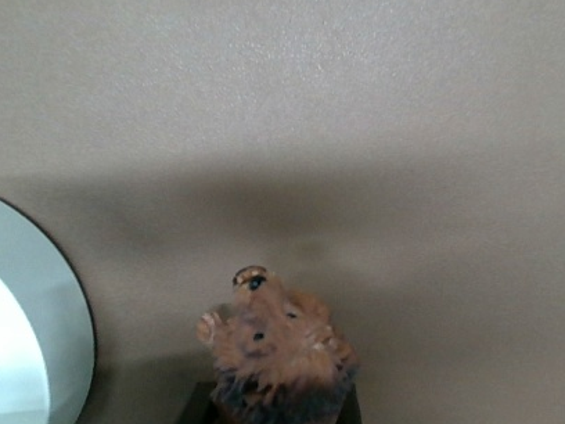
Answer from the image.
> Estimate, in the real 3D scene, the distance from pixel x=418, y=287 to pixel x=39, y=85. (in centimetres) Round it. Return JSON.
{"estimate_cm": 14}
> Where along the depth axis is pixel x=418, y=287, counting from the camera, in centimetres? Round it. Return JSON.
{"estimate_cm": 19}
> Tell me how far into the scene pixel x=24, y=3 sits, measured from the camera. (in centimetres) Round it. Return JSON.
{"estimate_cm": 17}
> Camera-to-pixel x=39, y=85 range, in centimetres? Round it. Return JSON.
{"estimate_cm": 18}
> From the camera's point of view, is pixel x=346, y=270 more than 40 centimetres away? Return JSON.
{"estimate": false}
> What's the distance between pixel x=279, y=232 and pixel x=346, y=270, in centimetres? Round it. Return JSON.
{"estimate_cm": 3}
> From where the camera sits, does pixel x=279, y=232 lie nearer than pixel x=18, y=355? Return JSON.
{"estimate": false}
